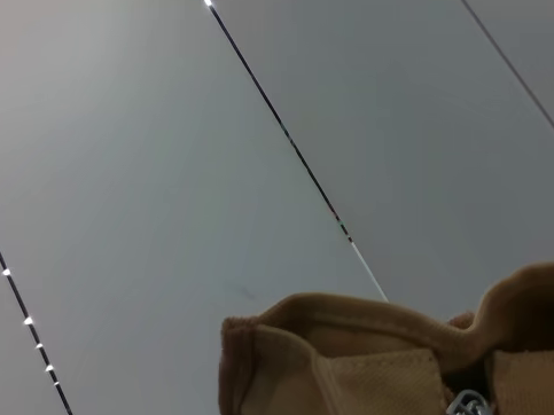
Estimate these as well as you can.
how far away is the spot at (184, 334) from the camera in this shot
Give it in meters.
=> 0.837 m
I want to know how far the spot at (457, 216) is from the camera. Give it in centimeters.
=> 88.2 cm
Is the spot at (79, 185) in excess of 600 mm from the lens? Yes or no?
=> Yes
